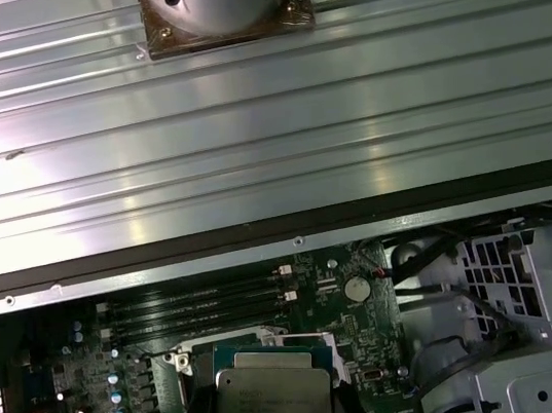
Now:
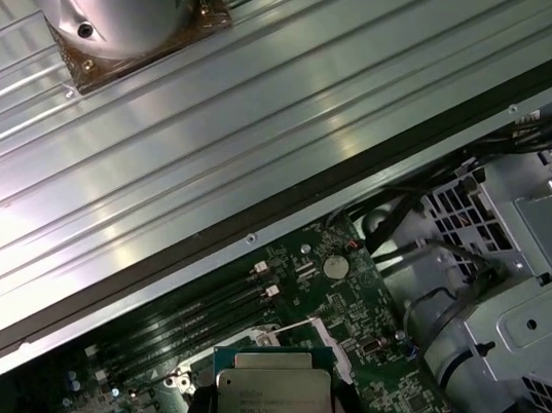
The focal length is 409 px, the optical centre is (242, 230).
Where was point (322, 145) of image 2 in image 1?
[372, 167]
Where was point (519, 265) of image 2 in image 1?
[544, 335]
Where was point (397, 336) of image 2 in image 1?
[399, 371]
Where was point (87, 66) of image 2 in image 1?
[164, 33]
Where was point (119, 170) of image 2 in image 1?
[170, 141]
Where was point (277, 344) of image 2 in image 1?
[281, 345]
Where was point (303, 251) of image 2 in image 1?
[329, 265]
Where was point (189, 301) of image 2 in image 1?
[206, 285]
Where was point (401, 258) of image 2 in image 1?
[422, 297]
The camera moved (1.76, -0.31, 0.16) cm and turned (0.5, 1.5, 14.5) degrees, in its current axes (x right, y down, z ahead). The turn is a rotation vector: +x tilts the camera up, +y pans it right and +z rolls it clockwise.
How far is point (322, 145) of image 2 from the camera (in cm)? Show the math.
Match in image 1: (372, 167)
Lens distortion: small
With the camera's turn undone = (372, 167) rotated by (-0.5, -1.5, -14.5) degrees = (341, 142)
Shift in x = 341 - 322 = 19 px
Pixels from centre = 341 - 242 = 99 px
Depth = (focal length * move right - pixels from centre * move ahead) / shift = (409 * 1.76 - 99 * 0.16) / 19 = (719.84 - 15.84) / 19 = 704 / 19 = 37.1 cm
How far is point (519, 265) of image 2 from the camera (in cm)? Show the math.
Match in image 1: (544, 335)
Lens distortion: small
With the camera's turn undone = (544, 335) rotated by (-0.5, -1.5, -14.5) degrees = (545, 260)
Shift in x = 545 - 519 = 26 px
Pixels from centre = 545 - 242 = 303 px
Depth = (focal length * move right - pixels from centre * move ahead) / shift = (409 * 1.76 - 303 * 0.16) / 26 = (719.84 - 48.48) / 26 = 671.36 / 26 = 25.8 cm
